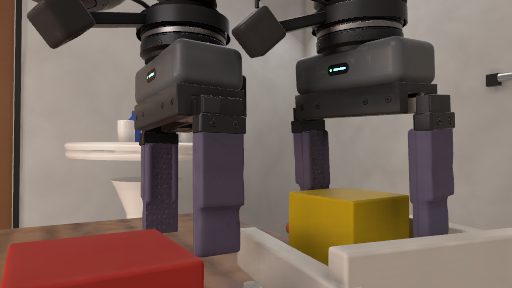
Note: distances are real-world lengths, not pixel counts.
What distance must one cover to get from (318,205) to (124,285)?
0.556 feet

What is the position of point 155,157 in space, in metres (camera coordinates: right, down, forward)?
(-0.084, 0.011, 0.316)

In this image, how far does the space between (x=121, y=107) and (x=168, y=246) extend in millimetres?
2399

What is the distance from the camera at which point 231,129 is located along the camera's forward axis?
0.23m

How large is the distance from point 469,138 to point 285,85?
1.46 metres

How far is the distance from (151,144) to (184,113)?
9.4 cm

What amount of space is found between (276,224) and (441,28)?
5.869ft

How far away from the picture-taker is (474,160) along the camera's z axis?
77.02 inches

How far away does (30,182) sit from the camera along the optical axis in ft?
7.03

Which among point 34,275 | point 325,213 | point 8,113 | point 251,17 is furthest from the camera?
point 8,113

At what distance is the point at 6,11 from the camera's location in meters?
2.08

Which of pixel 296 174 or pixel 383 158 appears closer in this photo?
pixel 296 174

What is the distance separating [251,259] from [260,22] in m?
0.15

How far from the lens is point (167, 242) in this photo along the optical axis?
0.552ft

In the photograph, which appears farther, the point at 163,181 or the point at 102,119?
the point at 102,119

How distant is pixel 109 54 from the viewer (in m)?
2.37

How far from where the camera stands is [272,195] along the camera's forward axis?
2.99 metres

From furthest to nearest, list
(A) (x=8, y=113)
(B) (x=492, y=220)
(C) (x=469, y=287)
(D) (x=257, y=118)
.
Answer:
(D) (x=257, y=118), (A) (x=8, y=113), (B) (x=492, y=220), (C) (x=469, y=287)

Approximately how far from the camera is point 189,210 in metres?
2.63

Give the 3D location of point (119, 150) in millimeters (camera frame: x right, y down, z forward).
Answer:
(-483, 23, 1340)

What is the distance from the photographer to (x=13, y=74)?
6.891 ft

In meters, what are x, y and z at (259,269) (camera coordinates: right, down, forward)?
(0.002, 0.079, 0.239)

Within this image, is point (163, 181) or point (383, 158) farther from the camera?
point (383, 158)
